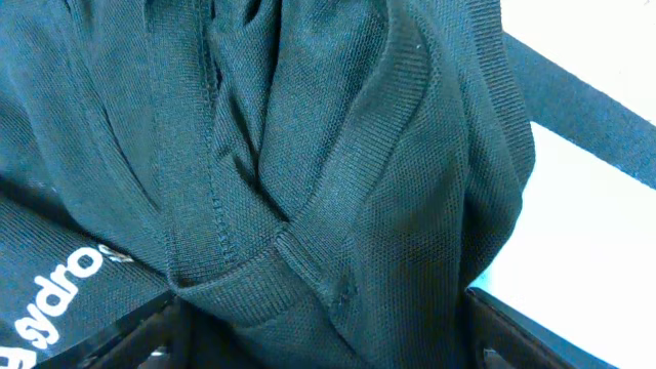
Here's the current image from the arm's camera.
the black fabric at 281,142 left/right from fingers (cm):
left: 1.2
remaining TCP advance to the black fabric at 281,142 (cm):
2.0
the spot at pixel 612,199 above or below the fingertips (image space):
above
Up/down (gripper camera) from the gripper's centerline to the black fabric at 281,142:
up
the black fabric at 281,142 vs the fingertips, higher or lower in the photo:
higher
